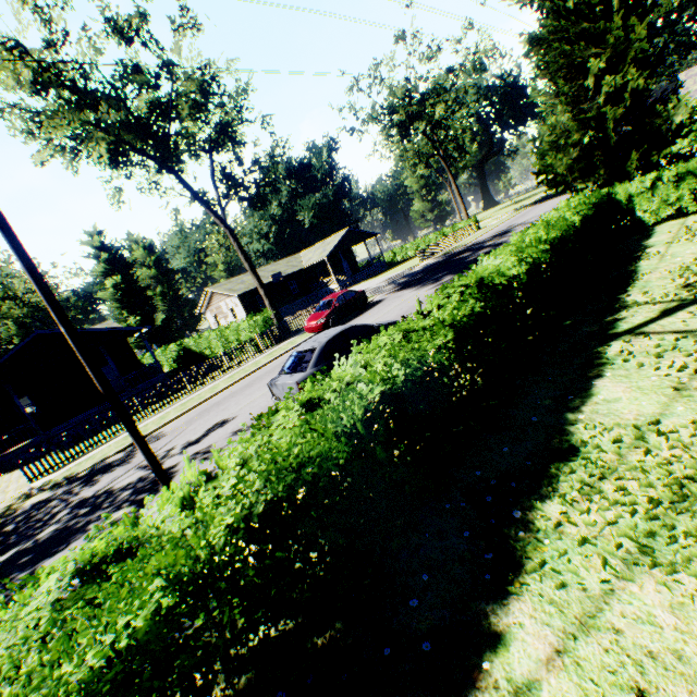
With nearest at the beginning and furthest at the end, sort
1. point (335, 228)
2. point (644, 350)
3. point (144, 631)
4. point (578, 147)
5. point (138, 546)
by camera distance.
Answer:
point (144, 631) → point (138, 546) → point (644, 350) → point (578, 147) → point (335, 228)

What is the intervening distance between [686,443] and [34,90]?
1048 inches

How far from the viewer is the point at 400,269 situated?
3834 cm

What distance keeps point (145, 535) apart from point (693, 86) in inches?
2701

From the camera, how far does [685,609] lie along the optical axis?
2635 mm

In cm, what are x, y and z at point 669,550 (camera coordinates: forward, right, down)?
(304, 280, 176)

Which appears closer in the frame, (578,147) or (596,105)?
(596,105)

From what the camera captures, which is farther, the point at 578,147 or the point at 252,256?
the point at 252,256

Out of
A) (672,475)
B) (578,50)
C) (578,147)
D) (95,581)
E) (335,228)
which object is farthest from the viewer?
(335,228)

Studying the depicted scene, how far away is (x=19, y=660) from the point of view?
2.03 metres

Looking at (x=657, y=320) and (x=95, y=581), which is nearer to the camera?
(x=95, y=581)

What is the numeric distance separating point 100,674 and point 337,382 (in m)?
3.04

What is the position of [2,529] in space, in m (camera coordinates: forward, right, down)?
(10.74, -10.66, 5.59)

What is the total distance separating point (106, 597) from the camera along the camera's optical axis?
2.25 meters

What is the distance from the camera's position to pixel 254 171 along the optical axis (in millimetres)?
26516

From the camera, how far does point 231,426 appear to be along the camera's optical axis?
1116 centimetres

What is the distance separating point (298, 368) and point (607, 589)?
24.0 feet

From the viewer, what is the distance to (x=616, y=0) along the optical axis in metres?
14.4

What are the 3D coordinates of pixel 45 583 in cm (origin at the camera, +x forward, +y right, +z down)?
(274, -239, 185)

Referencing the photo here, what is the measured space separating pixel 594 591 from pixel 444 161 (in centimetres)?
4957

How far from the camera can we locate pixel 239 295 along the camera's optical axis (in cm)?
3891

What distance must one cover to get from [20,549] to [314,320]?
575 inches

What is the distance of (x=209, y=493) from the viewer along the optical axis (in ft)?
11.3
